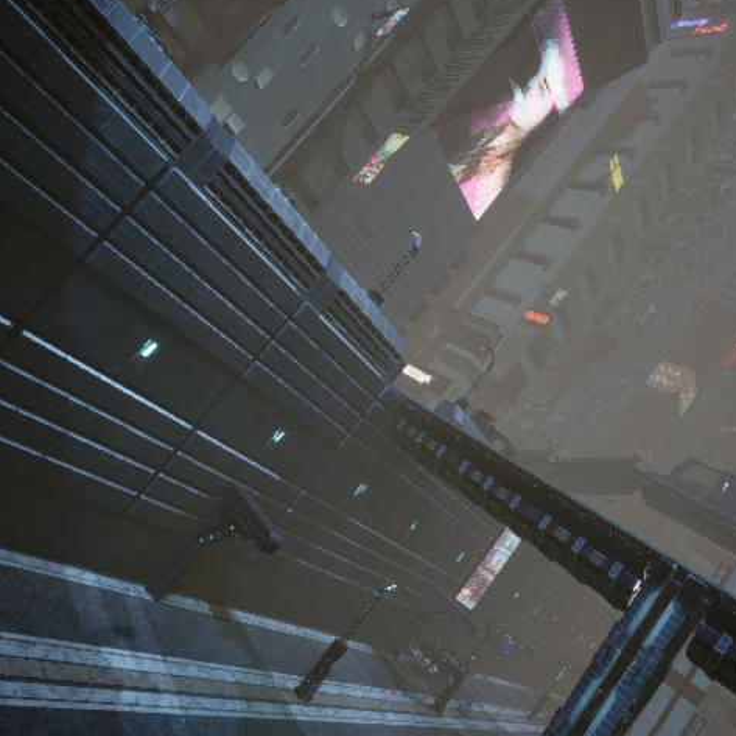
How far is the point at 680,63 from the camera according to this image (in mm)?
64187

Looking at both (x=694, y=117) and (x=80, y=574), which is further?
(x=694, y=117)

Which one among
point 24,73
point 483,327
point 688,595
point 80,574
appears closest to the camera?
point 24,73

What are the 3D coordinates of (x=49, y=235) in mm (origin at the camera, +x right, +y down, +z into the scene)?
(-8127, -3353, 13451)

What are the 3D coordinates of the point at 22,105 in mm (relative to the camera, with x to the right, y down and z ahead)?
(-7945, -6053, 12306)

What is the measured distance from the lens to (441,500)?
92.1ft

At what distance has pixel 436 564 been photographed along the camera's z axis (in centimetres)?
3065

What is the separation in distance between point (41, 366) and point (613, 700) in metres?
18.5

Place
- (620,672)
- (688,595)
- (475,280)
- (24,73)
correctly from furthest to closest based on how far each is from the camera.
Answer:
(475,280) > (620,672) > (688,595) > (24,73)

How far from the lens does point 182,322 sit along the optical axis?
1615cm

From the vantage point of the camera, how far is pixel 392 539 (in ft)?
89.8

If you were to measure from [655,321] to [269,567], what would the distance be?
66.9 m

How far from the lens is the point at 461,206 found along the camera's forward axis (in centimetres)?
3613

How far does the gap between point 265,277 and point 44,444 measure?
8257 millimetres

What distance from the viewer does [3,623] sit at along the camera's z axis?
12951 mm

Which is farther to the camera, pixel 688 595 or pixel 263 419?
pixel 263 419

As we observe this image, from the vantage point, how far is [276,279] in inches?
687

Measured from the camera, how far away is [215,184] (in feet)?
51.6

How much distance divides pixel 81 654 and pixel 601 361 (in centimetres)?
7008

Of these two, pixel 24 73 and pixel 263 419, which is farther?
pixel 263 419

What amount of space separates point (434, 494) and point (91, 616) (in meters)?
17.2

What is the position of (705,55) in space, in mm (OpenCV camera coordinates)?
(43132, -39665, 62520)

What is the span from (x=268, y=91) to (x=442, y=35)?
46.8ft
